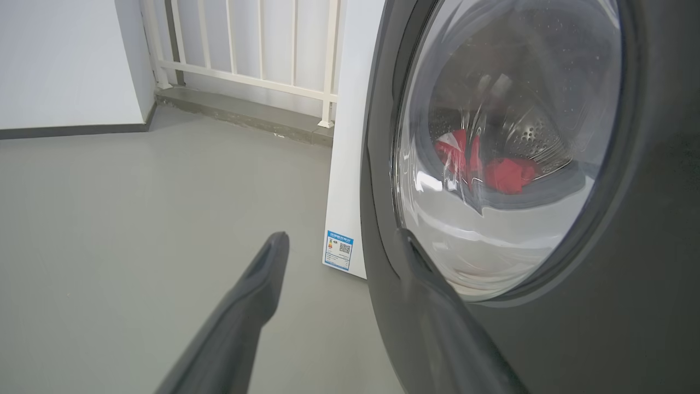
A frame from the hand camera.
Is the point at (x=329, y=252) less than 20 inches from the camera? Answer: nope
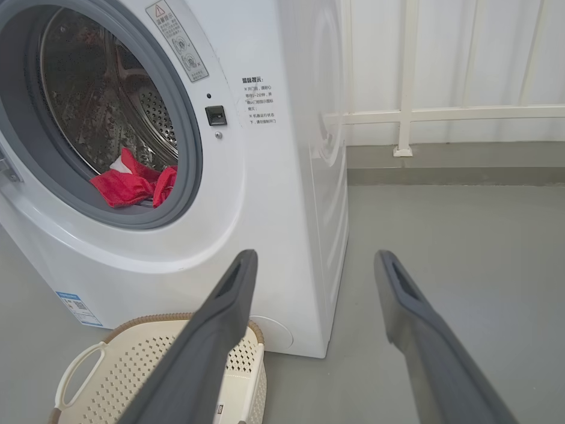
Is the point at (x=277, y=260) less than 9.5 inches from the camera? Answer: nope
